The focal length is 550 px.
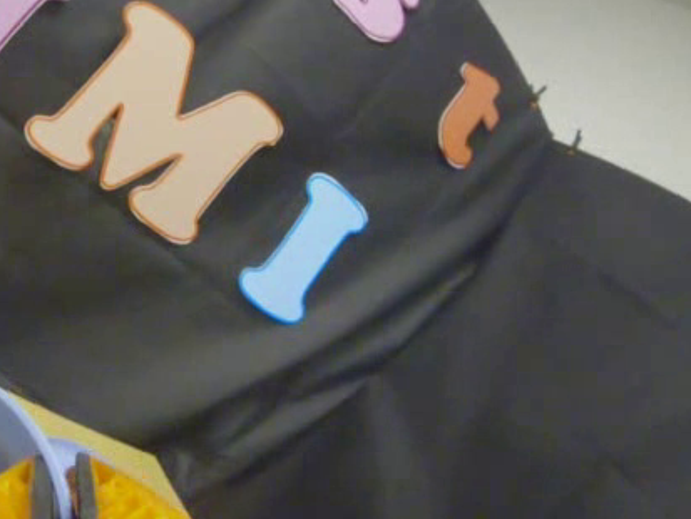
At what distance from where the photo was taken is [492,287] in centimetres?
138.2

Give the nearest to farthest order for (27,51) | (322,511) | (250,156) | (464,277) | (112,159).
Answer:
(27,51)
(112,159)
(250,156)
(322,511)
(464,277)

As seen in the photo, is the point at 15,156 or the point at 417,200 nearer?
the point at 15,156

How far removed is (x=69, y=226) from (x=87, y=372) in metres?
0.299

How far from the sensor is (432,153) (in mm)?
1249

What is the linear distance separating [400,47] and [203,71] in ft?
1.613

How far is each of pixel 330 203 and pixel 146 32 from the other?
19.60 inches

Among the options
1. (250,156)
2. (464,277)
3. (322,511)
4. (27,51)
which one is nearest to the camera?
(27,51)

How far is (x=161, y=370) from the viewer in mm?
911

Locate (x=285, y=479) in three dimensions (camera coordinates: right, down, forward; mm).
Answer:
(-91, 569, 1175)

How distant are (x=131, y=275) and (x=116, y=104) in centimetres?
32.1

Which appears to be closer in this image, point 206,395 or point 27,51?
point 27,51

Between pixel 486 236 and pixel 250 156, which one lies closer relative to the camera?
pixel 250 156

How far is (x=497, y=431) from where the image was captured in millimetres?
1162

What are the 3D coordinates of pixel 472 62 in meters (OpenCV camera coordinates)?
(0.372, -0.528, 1.287)

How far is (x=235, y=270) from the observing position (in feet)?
3.185

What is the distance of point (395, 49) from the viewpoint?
3.626 ft

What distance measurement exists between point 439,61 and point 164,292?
85.8 cm

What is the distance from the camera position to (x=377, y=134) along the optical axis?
1.121 metres

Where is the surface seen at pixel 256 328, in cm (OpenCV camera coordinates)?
(-16.5, 15.0, 103.0)

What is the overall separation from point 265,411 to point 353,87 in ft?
2.496

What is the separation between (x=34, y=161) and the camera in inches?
27.04

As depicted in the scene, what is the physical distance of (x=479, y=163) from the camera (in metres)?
1.378
